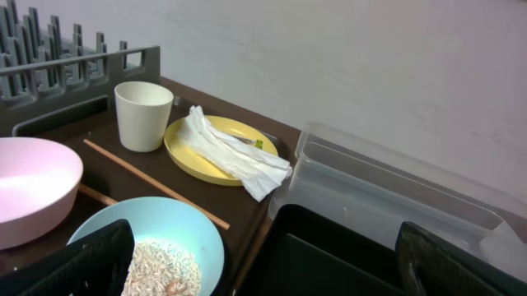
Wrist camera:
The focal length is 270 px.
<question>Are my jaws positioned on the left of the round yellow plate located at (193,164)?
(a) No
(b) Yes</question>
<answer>(a)</answer>
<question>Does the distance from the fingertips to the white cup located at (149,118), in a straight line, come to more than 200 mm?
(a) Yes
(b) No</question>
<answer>(a)</answer>
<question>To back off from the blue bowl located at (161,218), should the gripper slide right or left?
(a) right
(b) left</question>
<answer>(a)</answer>
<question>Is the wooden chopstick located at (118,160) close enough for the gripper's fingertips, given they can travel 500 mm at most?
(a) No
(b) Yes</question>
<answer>(b)</answer>
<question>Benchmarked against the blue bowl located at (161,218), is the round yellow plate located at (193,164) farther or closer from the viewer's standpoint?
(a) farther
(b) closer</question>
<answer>(a)</answer>
